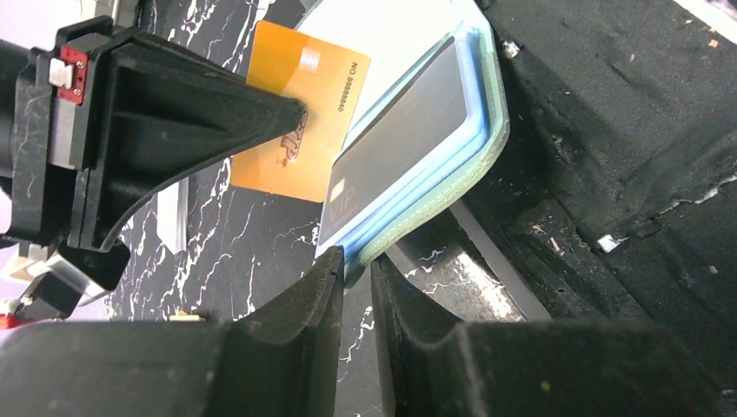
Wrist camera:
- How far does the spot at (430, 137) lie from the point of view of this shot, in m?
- It's roughly 0.118 metres from the lens.
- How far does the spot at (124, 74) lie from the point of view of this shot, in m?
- It's roughly 0.149 metres from the lens.
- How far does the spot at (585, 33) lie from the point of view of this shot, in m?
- It's roughly 0.122 metres from the lens.
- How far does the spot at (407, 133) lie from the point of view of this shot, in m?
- It's roughly 0.135 metres from the lens.
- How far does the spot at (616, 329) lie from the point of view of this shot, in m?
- It's roughly 0.033 metres from the lens.
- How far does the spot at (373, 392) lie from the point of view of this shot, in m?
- It's roughly 0.205 metres from the lens.
